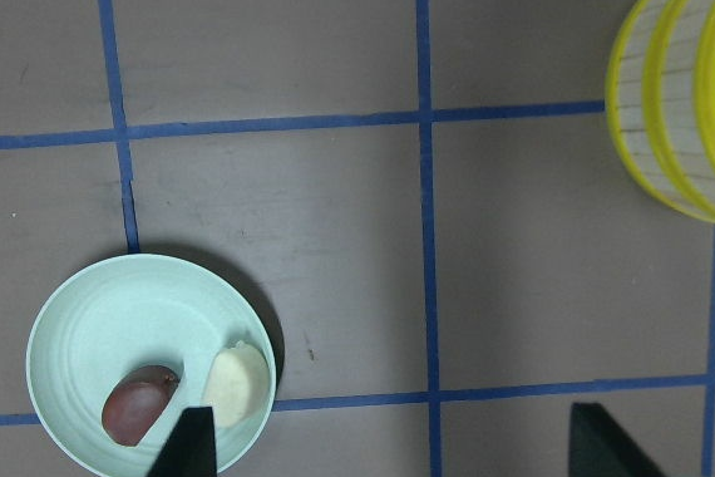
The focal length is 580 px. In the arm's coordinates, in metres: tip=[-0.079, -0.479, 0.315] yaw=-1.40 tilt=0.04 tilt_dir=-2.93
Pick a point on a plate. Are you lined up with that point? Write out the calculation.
Plate: pixel (132, 311)
Spot straight below the gripper: (358, 223)
Offset right in the picture ~ -0.187 m
Offset up in the picture ~ -0.071 m
Picture right, in the arm's axes = (cos(yaw), sin(yaw)) = (cos(-1.40), sin(-1.40)) = (0.170, -0.985)
Picture up, in the arm's axes = (-sin(yaw), cos(yaw)) = (0.985, 0.170)
Move = offset right * picture right + offset up * picture up = -0.187 * (0.170, -0.985) + (-0.071) * (0.985, 0.170) = (-0.102, 0.172) m
Goal = tip + move = (-0.079, -0.479) + (-0.102, 0.172) = (-0.181, -0.307) m
Distance to move = sqrt((-0.102)**2 + 0.172**2) = 0.200 m
Lined up (within 0.02 m)? 0.200 >= 0.02, so no
